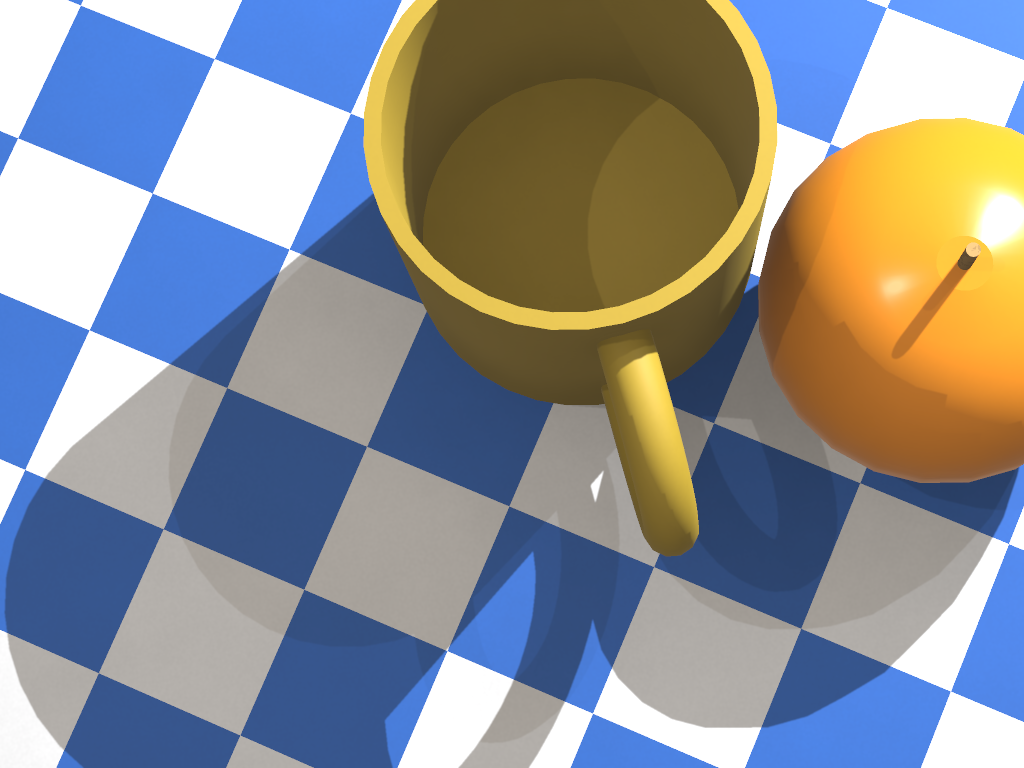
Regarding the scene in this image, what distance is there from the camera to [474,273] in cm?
44.9

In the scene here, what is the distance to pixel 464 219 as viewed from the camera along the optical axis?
451 mm

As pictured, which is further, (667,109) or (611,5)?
(667,109)

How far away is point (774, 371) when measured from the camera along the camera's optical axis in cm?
41.3

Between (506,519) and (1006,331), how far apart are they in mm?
112

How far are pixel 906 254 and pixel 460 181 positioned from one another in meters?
0.10

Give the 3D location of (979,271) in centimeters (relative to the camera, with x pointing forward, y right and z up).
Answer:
(38.3, 8.1, 1.9)

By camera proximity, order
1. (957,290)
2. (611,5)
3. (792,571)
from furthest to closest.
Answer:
(792,571) > (611,5) > (957,290)

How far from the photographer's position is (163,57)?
1.524 feet

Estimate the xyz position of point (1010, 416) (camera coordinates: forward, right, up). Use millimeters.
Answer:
(390, 88, -6)

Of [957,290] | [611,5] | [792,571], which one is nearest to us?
[957,290]

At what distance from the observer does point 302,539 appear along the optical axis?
44.5 cm

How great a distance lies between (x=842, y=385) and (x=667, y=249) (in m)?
0.07

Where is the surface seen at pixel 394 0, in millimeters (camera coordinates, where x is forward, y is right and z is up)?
(464, -25, 80)

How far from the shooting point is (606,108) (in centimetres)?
45.3

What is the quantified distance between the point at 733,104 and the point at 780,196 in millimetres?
47

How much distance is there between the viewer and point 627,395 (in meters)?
0.38

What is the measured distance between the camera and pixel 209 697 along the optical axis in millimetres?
441

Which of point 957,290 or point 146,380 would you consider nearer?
point 957,290

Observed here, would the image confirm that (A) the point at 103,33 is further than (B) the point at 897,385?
Yes

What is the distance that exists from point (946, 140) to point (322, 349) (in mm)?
134

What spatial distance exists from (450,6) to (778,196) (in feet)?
0.31

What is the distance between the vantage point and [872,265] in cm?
38.7
